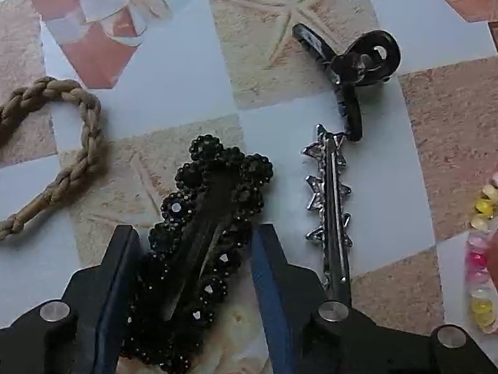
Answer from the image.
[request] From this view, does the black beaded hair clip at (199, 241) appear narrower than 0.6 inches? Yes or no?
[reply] no
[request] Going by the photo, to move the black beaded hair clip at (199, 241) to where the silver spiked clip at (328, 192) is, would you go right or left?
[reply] right
